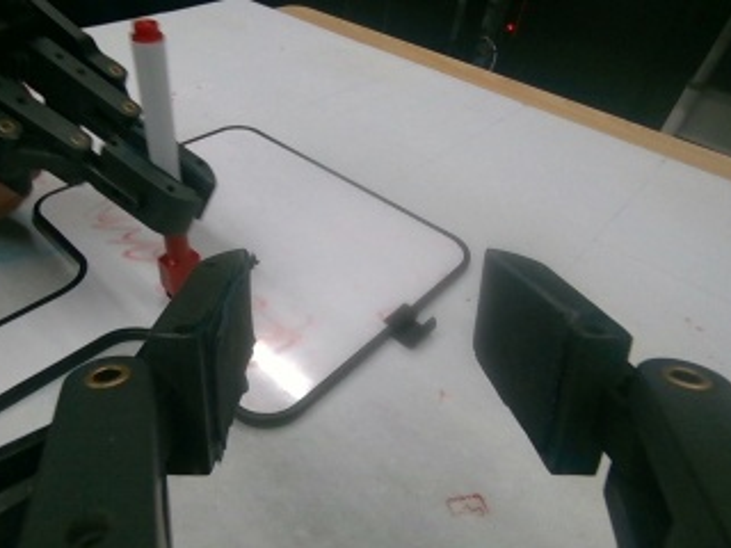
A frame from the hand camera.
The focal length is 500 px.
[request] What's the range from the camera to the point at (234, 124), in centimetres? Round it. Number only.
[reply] 37
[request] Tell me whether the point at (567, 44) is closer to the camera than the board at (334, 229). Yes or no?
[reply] no
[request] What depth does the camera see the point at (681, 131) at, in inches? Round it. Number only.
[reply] 61
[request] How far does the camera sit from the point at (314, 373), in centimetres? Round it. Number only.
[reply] 21
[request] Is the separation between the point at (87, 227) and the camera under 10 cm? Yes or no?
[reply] no
